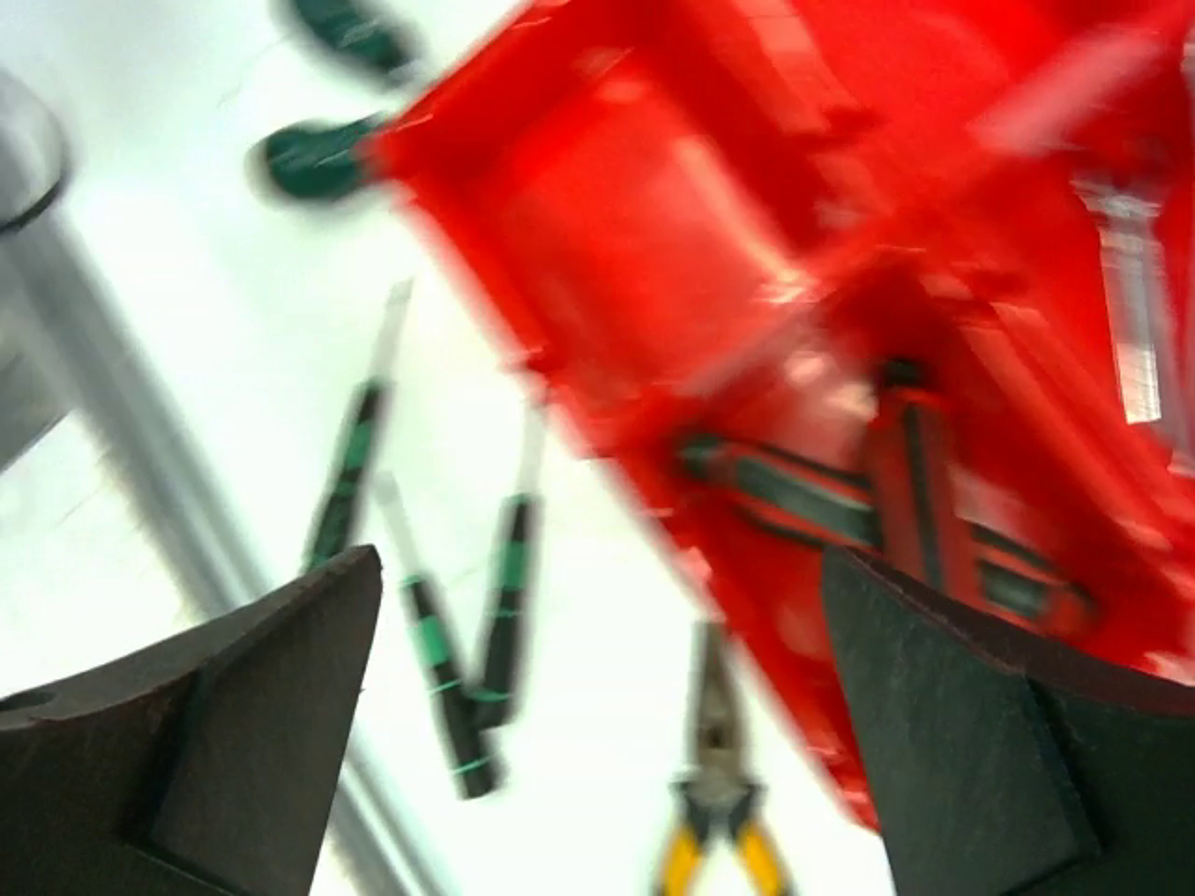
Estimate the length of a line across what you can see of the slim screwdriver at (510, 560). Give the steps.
True size ≈ 13.8 cm
Edge pixels: (490, 726), (529, 406)
Apparent size = √((529 - 490)² + (726 - 406)²) = 322 px
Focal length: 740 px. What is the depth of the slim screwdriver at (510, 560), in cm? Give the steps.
Distance = focal length · true size / apparent size = 740 · 13.8 / 322 = 31.7 cm
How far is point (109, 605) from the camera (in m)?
0.359
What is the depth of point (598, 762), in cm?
31.0
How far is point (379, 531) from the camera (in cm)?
33.4
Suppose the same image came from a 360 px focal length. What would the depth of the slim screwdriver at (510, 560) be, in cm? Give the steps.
Distance = focal length · true size / apparent size = 360 · 13.8 / 322 = 15.4 cm
